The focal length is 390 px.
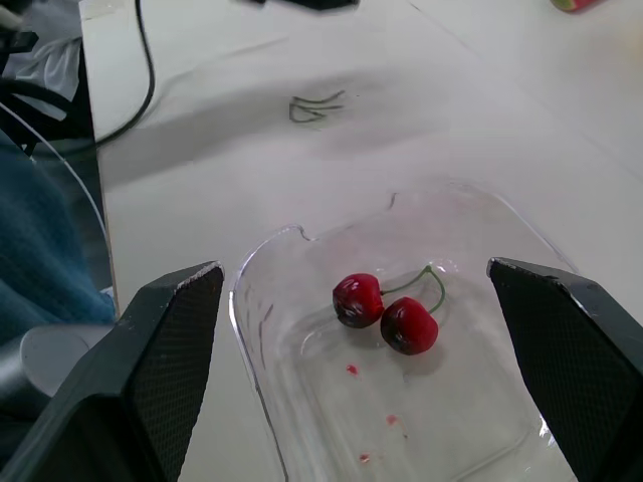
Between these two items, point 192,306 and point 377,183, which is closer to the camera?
point 192,306

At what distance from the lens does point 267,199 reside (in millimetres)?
311

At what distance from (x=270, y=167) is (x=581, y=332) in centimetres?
29.1

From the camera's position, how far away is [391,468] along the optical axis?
200 mm

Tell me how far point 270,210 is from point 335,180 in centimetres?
5.8

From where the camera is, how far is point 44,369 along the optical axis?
0.35 m

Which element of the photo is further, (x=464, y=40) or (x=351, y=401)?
(x=464, y=40)

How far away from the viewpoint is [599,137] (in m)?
0.33

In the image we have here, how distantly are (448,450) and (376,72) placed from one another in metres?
0.35

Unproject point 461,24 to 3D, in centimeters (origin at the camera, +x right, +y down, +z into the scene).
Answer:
(15.9, -25.1, 44.9)

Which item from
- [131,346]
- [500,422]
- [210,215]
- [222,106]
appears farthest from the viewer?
[222,106]

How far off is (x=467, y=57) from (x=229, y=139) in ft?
0.85

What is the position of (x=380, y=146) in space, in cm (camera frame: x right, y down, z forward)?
(4.9, -8.4, 33.9)

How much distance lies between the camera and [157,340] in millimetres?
63

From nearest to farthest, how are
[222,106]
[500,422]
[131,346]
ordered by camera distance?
[131,346] < [500,422] < [222,106]

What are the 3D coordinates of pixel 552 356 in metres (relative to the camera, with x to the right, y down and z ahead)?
(0.045, 0.022, 0.076)

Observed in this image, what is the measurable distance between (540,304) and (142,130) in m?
0.39

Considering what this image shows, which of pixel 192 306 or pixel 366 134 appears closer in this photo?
pixel 192 306

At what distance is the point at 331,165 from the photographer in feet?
1.08

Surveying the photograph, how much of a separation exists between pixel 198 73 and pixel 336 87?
0.15 meters

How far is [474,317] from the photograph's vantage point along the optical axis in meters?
0.24

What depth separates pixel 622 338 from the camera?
6.2cm

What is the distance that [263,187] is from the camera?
32.0 cm
